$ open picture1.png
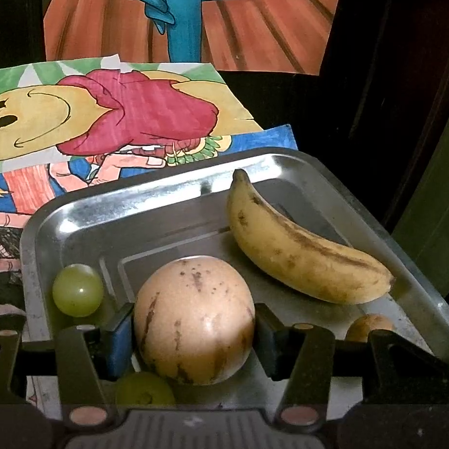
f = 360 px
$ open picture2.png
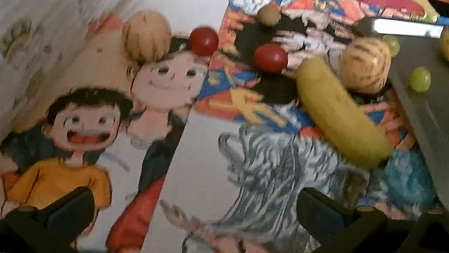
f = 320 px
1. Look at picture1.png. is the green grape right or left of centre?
left
